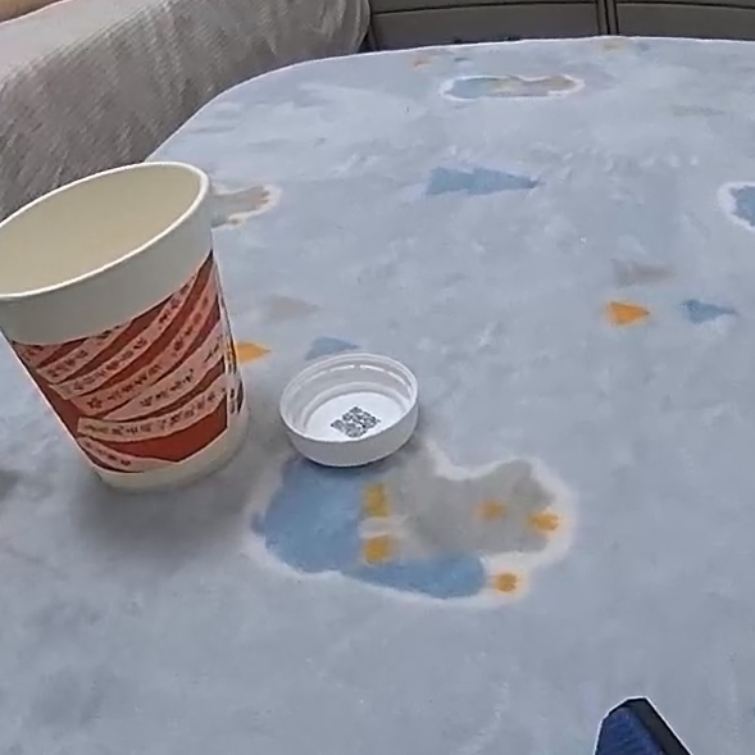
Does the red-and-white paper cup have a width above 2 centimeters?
Yes.

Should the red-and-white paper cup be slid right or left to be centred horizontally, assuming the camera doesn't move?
Right.

